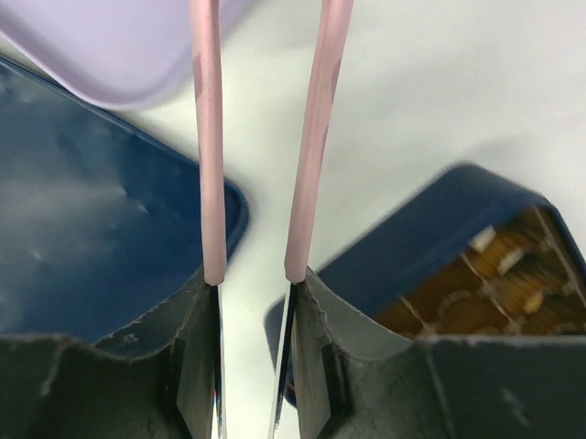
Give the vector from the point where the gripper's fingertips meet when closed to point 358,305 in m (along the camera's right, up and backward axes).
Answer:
(0.050, -0.031, -0.075)

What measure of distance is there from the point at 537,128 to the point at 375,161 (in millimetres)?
107

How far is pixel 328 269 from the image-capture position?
0.27 m

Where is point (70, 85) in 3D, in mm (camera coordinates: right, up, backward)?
(-105, 63, -177)

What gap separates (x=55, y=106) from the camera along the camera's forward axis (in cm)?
18.8

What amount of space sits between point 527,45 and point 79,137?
0.830 feet

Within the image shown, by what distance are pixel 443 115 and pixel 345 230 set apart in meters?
0.09

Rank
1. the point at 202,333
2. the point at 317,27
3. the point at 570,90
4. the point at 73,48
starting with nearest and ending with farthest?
1. the point at 202,333
2. the point at 73,48
3. the point at 317,27
4. the point at 570,90

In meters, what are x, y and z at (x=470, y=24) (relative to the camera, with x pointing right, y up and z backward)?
(0.095, 0.106, -0.222)

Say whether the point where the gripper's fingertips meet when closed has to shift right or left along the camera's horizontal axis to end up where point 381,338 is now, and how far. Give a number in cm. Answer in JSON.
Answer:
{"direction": "right", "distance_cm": 3.1}

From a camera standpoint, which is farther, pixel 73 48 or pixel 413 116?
pixel 413 116

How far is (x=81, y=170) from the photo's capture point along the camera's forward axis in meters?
0.20

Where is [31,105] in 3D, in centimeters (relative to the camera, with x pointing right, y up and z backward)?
(-13.0, 5.7, -18.5)

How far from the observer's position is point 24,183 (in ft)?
0.66

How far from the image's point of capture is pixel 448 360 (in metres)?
0.03

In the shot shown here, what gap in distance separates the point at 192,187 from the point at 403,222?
0.424 feet

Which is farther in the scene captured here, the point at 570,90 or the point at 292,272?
the point at 570,90

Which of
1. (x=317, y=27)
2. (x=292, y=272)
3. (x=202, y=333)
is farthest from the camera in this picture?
(x=317, y=27)

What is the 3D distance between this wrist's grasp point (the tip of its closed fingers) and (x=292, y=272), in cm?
3.2

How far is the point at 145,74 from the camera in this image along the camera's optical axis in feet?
0.63

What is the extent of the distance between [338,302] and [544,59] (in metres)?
0.23

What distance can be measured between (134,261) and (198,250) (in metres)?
0.04

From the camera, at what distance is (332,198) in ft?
0.82

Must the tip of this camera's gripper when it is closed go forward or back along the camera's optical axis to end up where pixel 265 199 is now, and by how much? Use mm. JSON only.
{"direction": "forward", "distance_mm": 90}

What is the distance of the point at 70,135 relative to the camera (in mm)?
195

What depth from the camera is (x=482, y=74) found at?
23.6cm
